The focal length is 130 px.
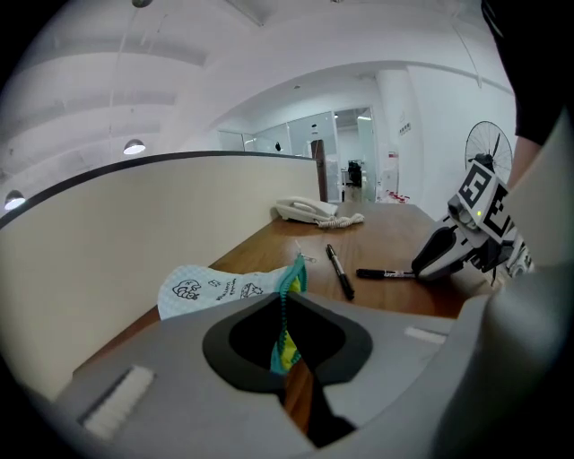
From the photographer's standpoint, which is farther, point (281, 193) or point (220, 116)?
point (220, 116)

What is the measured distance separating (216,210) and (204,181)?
0.249ft

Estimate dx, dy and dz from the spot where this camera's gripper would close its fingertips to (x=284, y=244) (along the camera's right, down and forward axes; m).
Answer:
(-0.007, -0.010, 0.244)

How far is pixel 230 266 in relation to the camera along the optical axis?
11.47 inches

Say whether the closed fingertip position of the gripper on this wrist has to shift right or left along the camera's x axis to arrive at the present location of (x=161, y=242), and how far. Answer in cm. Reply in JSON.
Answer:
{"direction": "left", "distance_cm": 24.4}

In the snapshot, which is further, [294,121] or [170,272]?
[294,121]

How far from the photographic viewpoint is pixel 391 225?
35.6 centimetres

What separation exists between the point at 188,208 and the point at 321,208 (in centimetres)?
36.8

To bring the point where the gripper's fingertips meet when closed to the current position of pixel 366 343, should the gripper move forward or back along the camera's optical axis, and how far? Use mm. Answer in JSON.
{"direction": "back", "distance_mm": 71}

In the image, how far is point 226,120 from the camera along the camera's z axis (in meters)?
2.301

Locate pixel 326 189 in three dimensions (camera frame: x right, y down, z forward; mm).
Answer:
(604, -549, 1838)

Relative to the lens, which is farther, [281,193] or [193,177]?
[281,193]

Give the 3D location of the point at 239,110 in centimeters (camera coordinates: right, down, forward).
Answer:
(-85.7, -221.9, 200.1)

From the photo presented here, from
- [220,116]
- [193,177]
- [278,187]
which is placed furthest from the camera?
[220,116]

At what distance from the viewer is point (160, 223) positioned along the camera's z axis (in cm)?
20.3

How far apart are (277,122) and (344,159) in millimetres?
2332

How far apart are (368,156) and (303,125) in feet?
6.629

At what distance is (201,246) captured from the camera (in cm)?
28.4

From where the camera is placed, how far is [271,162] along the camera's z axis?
520mm

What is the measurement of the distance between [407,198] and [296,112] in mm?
3541

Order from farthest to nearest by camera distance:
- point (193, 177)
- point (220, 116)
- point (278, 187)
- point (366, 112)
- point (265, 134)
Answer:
point (265, 134) → point (366, 112) → point (220, 116) → point (278, 187) → point (193, 177)

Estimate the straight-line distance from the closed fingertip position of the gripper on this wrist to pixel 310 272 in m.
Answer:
0.142

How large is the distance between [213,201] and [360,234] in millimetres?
394

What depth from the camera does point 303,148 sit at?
349.6cm

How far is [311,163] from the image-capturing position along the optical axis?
994 millimetres

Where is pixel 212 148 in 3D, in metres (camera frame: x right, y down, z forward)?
(-1.870, -2.064, 2.953)

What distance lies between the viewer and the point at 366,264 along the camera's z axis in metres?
0.235
